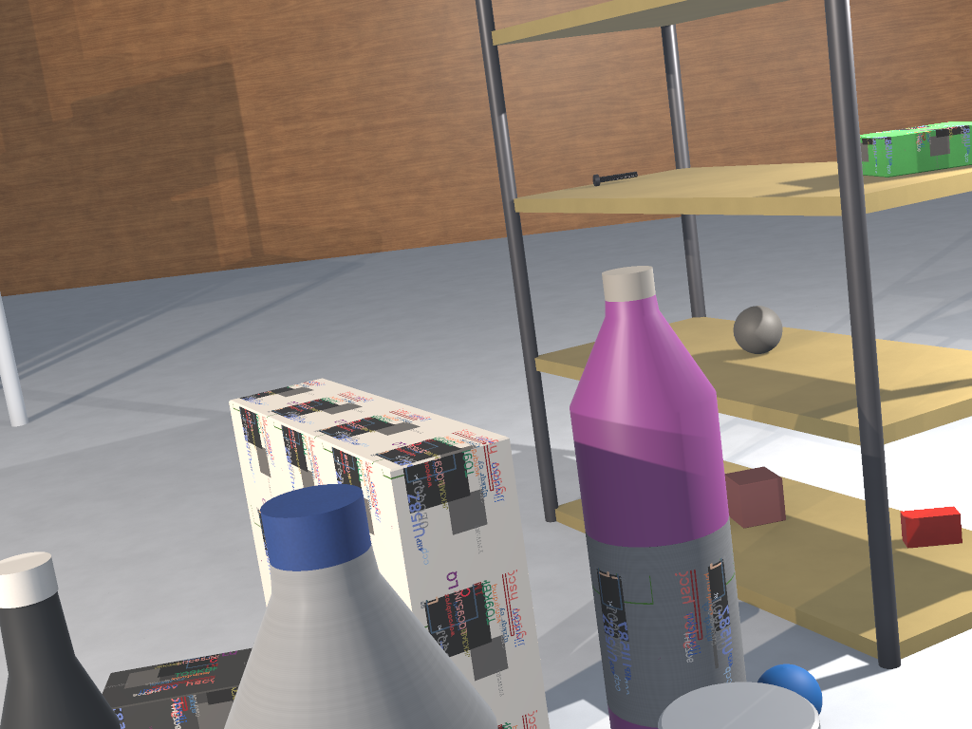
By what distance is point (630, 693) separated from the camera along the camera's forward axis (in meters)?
0.759

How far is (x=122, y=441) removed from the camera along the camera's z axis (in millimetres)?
1909

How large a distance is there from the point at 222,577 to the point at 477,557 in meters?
0.807

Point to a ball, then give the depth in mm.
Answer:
(757, 329), 1094 mm

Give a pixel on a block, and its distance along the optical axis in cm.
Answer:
(755, 496), 113.8 cm

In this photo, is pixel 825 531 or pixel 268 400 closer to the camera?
pixel 268 400

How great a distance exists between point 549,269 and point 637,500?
248.3cm

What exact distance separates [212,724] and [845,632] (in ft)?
1.478

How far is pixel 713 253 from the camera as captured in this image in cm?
304.1

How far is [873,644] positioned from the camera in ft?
2.912

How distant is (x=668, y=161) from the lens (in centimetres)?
394.8

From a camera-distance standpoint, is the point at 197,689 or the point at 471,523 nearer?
the point at 471,523

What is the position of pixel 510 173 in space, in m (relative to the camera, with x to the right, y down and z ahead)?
(0.023, -0.183, 1.203)

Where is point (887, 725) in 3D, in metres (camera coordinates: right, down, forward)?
(0.255, 0.229, 0.798)

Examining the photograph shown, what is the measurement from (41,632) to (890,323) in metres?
1.630

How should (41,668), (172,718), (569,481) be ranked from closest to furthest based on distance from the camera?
(41,668), (172,718), (569,481)

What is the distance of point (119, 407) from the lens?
2178mm

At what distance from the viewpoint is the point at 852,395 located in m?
0.937

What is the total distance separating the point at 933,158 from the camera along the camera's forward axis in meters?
0.903
